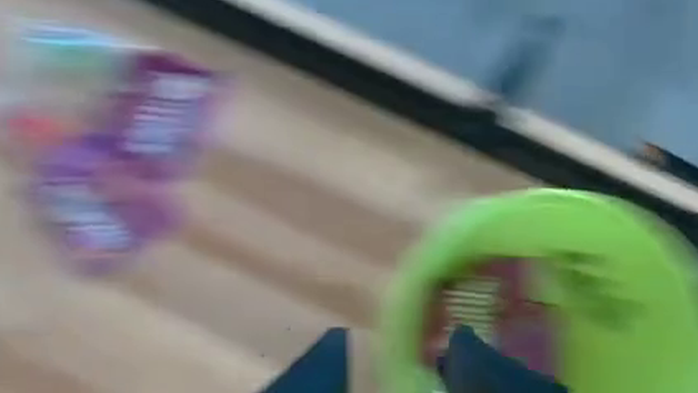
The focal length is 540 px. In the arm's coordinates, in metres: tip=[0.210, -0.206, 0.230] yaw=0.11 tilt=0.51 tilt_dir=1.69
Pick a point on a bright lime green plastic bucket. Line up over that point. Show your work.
Bright lime green plastic bucket: at (642, 365)
Going straight down, the gripper lands at: (367, 343)
Gap right in the image: about 0.143 m
Gap up in the image: about -0.010 m
Image right, in the arm's axes = (cos(yaw), sin(yaw)) = (cos(0.11), sin(0.11)) = (0.994, 0.110)
Image up, in the arm's axes = (-sin(yaw), cos(yaw)) = (-0.110, 0.994)
Move = gap right * image right + gap up * image up = 0.143 * (0.994, 0.110) + (-0.010) * (-0.110, 0.994) = (0.143, 0.006) m
New position = tip + move = (0.210, -0.206) + (0.143, 0.006) = (0.353, -0.200) m
Length of the move = sqrt(0.143^2 + 0.006^2) = 0.143 m
Already lined up (within 0.02 m)? 0.143 >= 0.02, so no
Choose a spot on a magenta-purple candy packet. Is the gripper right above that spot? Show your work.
Magenta-purple candy packet: at (162, 114)
Going straight down, the gripper lands at: (367, 343)
Gap right in the image: about -0.136 m
Gap up in the image: about 0.149 m
Image right, in the arm's axes = (cos(yaw), sin(yaw)) = (cos(0.11), sin(0.11)) = (0.994, 0.110)
Image up, in the arm's axes = (-sin(yaw), cos(yaw)) = (-0.110, 0.994)
Move = gap right * image right + gap up * image up = -0.136 * (0.994, 0.110) + 0.149 * (-0.110, 0.994) = (-0.152, 0.133) m
New position = tip + move = (0.210, -0.206) + (-0.152, 0.133) = (0.058, -0.073) m
Length of the move = sqrt((-0.152)^2 + 0.133^2) = 0.202 m
Lined up (within 0.02 m)? 0.202 >= 0.02, so no
